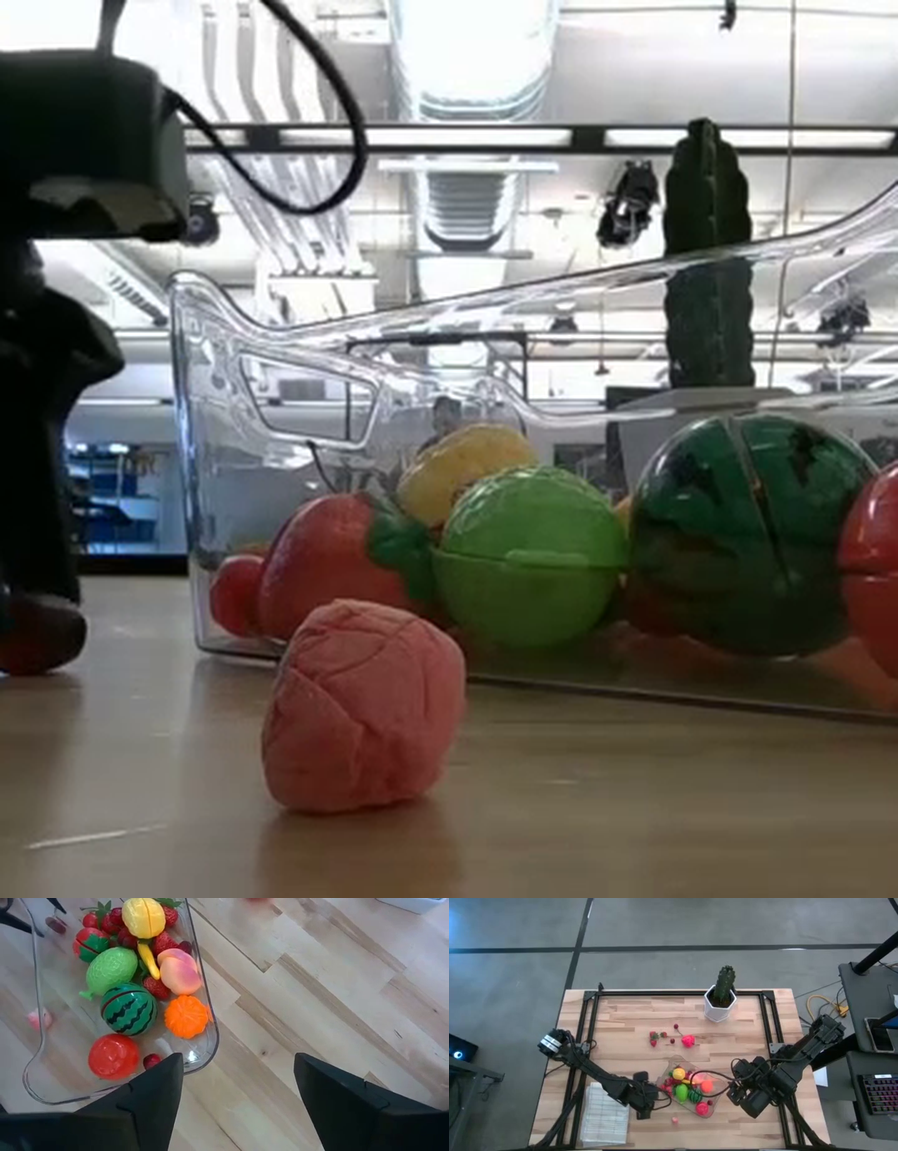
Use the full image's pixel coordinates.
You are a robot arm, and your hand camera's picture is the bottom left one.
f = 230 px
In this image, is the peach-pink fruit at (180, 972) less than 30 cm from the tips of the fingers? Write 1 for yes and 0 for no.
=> 1
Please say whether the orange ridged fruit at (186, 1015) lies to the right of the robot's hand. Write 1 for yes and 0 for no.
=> 0
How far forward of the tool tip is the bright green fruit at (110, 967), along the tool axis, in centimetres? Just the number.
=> 17.7
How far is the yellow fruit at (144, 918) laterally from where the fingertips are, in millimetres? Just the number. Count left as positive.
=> 101
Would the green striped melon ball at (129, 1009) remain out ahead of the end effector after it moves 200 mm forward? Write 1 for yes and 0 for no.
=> 0
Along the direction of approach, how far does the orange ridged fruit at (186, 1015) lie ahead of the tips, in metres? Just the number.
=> 0.156
